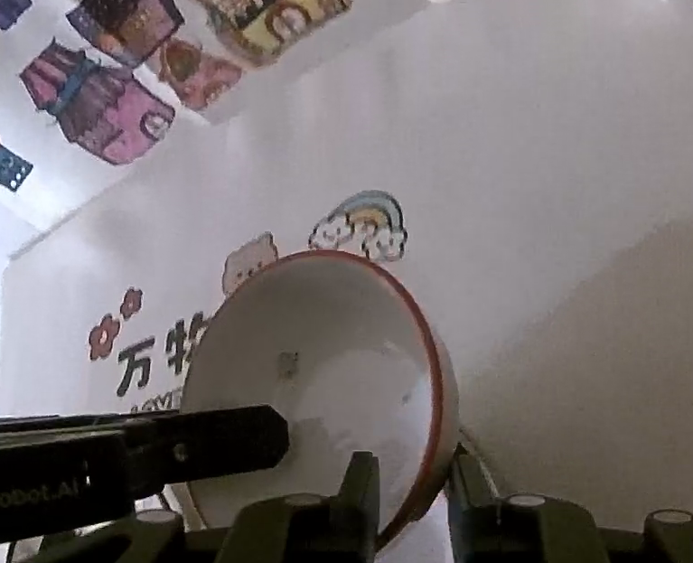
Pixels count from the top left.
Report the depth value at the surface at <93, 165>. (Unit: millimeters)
493 millimeters

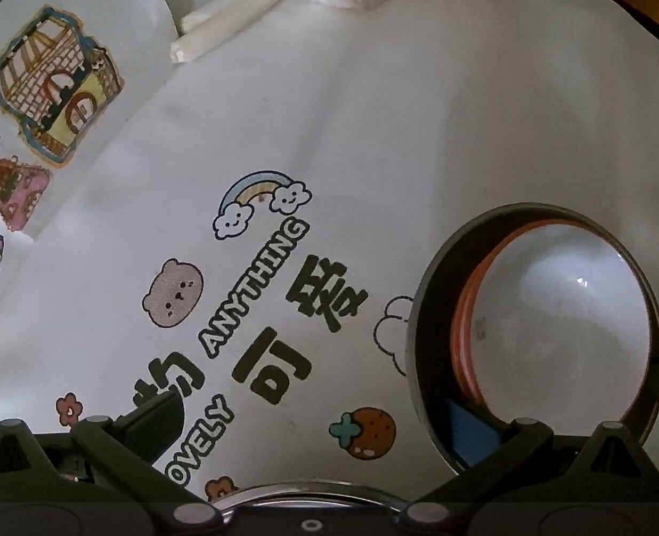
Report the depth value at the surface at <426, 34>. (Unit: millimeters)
280 millimeters

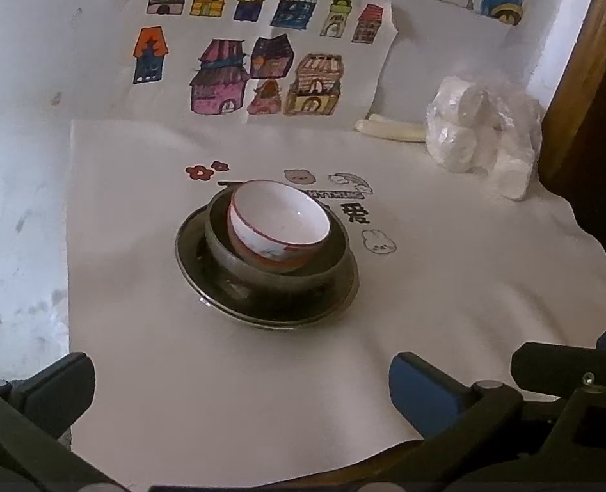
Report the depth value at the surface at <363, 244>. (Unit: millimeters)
554 millimeters

